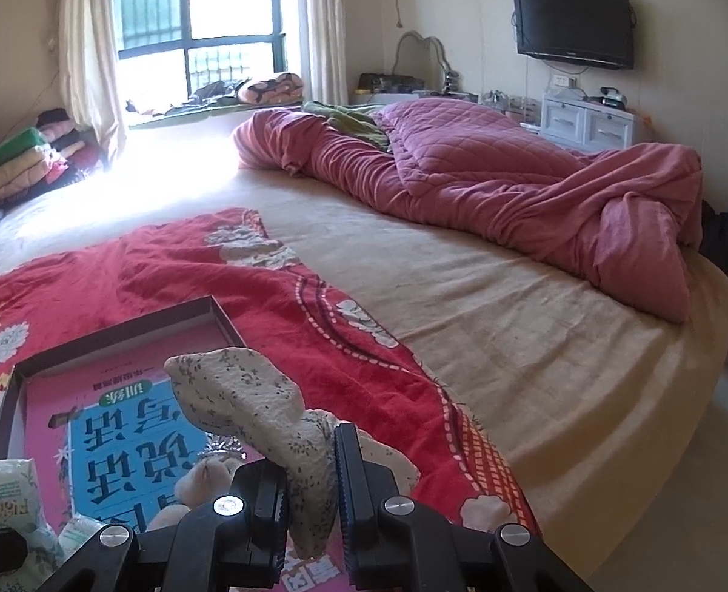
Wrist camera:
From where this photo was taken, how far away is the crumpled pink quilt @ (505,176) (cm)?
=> About 61.9 cm.
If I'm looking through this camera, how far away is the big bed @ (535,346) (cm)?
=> About 33.9 cm.
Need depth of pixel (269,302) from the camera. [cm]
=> About 38.1 cm.
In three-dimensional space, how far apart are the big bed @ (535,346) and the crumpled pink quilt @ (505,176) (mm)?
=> About 393 mm.
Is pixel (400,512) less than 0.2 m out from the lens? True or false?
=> True.
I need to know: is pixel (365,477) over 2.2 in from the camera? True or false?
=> True.
